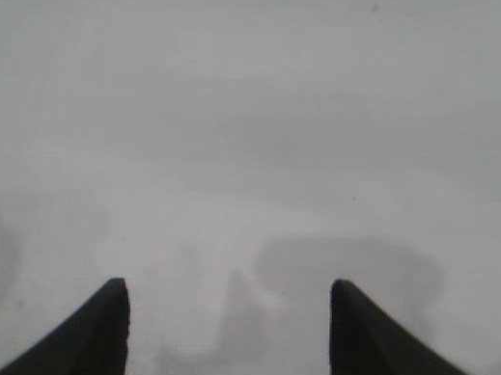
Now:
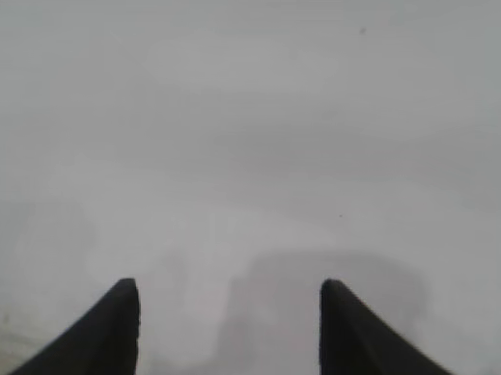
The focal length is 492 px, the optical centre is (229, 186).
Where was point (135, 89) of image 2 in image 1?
[145, 76]
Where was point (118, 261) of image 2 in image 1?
[128, 249]
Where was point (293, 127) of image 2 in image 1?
[304, 115]
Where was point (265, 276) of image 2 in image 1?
[275, 265]
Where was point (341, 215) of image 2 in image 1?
[352, 204]
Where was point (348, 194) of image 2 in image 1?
[360, 182]
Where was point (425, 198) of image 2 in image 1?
[438, 186]
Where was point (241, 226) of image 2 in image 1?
[251, 214]
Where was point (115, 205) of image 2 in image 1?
[125, 194]
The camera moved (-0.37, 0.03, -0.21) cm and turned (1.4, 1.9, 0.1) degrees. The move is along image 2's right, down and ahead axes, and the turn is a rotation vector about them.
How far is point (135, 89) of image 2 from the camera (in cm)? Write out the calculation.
Same point in image 1: (145, 76)
Lens distortion: small
Corrected for the turn = (145, 76) rotated by (-1.4, -1.9, -0.1) degrees = (128, 88)
Shift in x = 128 − 135 = -7 px, too small to triangulate
Depth by eye ≈ 32.9 cm
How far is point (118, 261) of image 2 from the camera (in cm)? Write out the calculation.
Same point in image 1: (128, 249)
Lens distortion: small
Corrected for the turn = (128, 249) rotated by (-1.4, -1.9, -0.1) degrees = (111, 262)
Shift in x = 111 − 118 = -7 px, too small to triangulate
Depth by eye ≈ 29.3 cm
